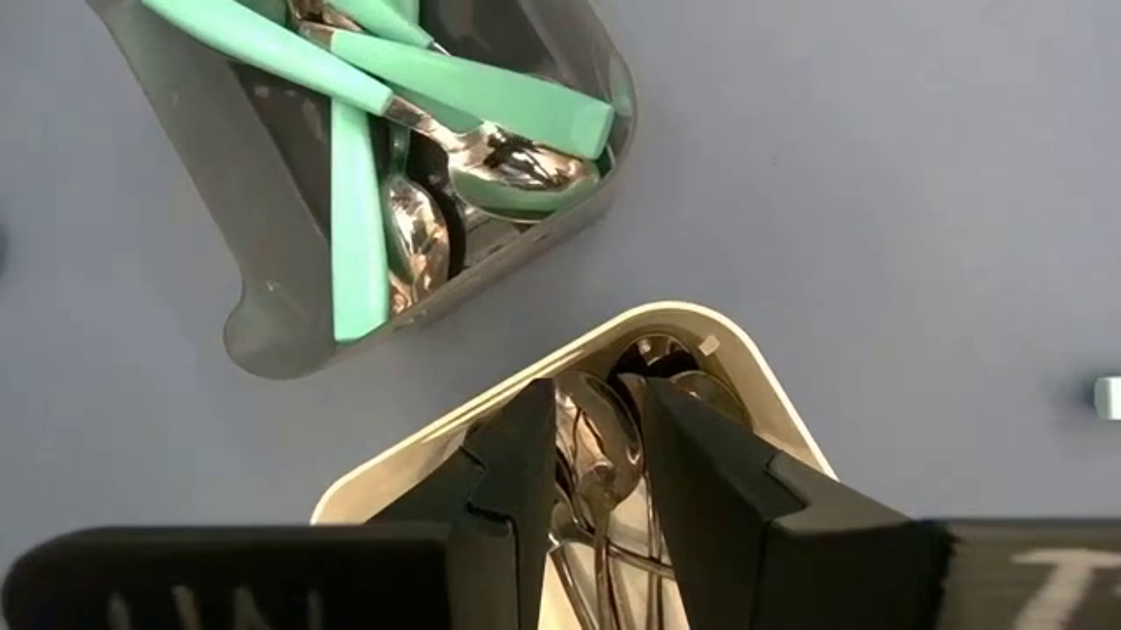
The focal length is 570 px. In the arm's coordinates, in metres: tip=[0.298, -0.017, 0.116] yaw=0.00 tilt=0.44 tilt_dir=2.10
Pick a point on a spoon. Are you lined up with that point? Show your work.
Spoon: at (601, 445)
Going straight down, the gripper lands at: (656, 367)
Gap right in the image ~ -0.016 m
Gap up in the image ~ -0.024 m
Image right, in the arm's axes = (cos(yaw), sin(yaw)) = (cos(0.00), sin(0.00)) = (1.000, 0.000)
Image up, in the arm's axes = (-sin(yaw), cos(yaw)) = (0.000, 1.000)
Move = gap right * image right + gap up * image up = -0.016 * (1.000, 0.000) + (-0.024) * (0.000, 1.000) = (-0.016, -0.024) m
New position = tip + move = (0.298, -0.017) + (-0.016, -0.024) = (0.282, -0.041) m
Distance to move = sqrt((-0.016)**2 + (-0.024)**2) = 0.029 m
Lined up (within 0.02 m)? 0.029 >= 0.02, so no
